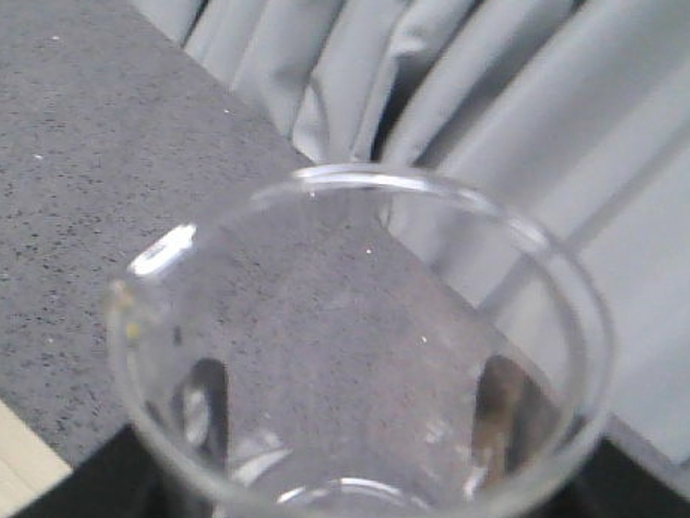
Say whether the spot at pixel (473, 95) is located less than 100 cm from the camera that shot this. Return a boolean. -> true
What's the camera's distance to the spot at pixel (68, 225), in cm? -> 42.2 cm
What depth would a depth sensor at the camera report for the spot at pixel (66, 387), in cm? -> 35.4 cm
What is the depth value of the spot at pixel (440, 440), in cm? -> 9.3 cm
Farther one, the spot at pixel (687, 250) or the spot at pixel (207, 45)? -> the spot at pixel (207, 45)
